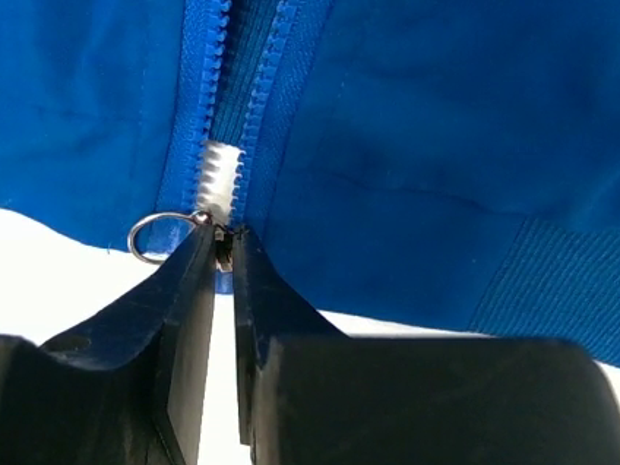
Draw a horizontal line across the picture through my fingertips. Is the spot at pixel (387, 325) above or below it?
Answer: below
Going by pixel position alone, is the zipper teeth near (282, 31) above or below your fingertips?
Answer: above
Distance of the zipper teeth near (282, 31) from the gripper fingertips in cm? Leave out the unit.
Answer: 5.7
